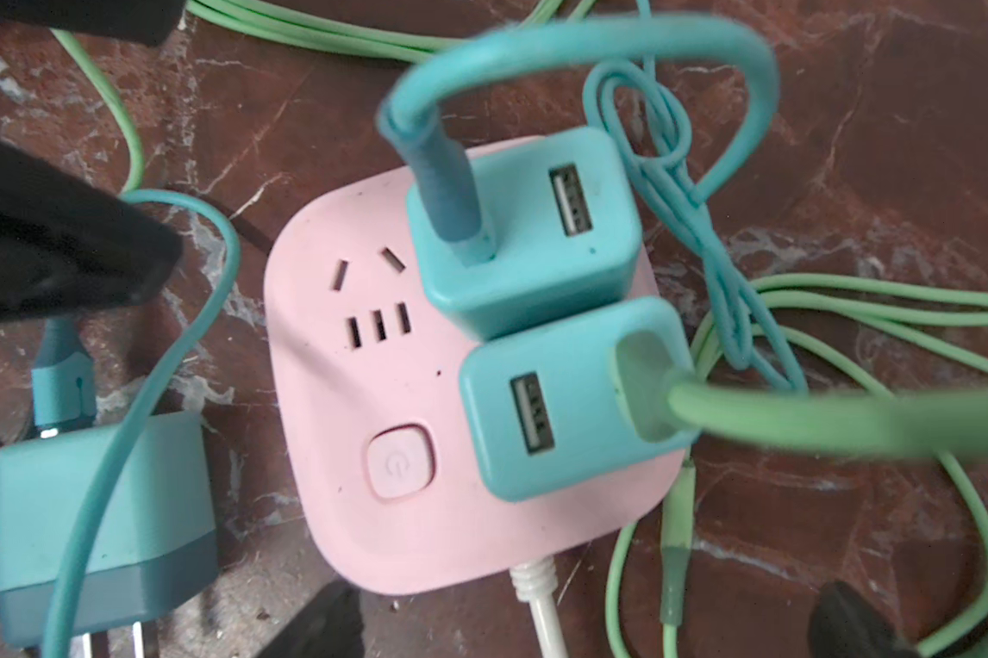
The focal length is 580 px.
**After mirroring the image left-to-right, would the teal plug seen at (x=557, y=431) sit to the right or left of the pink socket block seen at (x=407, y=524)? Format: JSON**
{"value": "left"}

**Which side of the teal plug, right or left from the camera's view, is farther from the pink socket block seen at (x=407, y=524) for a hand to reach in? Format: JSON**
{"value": "right"}

